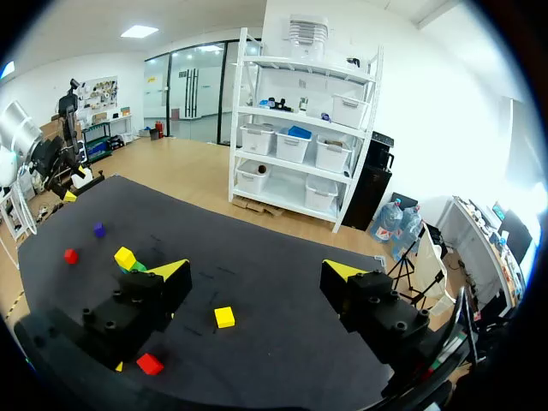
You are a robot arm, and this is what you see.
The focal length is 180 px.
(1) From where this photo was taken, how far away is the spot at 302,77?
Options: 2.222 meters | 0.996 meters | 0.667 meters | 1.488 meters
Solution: 1.488 meters
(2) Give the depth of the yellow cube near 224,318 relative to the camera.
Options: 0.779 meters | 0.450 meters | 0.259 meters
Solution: 0.259 meters
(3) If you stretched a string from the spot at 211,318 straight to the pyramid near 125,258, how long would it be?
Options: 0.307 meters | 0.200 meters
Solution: 0.200 meters
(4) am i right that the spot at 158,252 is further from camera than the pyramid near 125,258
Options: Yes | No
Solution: Yes
